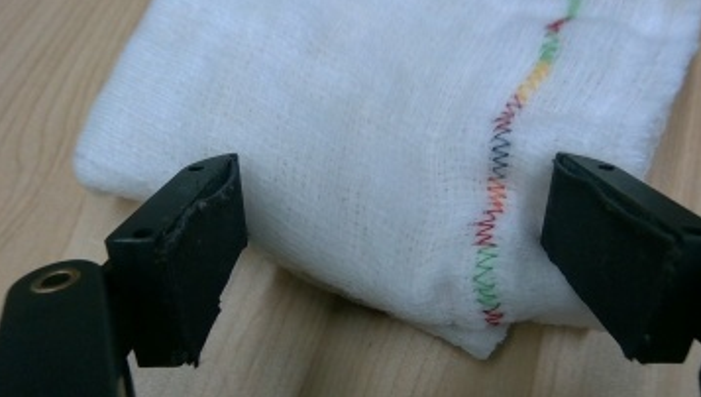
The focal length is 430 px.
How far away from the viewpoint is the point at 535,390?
10.0 cm

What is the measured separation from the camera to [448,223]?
94mm

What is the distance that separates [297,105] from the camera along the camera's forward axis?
96mm

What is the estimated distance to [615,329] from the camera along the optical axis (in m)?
0.07

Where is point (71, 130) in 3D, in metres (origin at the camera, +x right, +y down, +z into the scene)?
(-0.089, -0.022, 0.138)

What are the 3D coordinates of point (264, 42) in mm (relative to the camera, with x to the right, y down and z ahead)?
(-20, -37, 101)

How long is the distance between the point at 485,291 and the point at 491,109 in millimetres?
40

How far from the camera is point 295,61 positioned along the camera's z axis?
0.10m

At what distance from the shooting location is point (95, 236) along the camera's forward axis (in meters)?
0.12

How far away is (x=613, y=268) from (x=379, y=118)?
0.05 meters

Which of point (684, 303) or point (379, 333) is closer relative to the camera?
point (684, 303)

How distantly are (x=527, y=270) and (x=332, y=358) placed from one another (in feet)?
0.17

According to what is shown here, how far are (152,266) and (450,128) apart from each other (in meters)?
0.06

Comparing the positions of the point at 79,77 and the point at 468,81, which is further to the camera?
the point at 79,77

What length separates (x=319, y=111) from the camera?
0.10 m

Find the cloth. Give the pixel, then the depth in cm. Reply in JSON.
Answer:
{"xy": [383, 134], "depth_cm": 9.4}

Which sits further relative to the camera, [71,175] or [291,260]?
[71,175]

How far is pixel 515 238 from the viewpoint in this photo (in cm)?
8.5
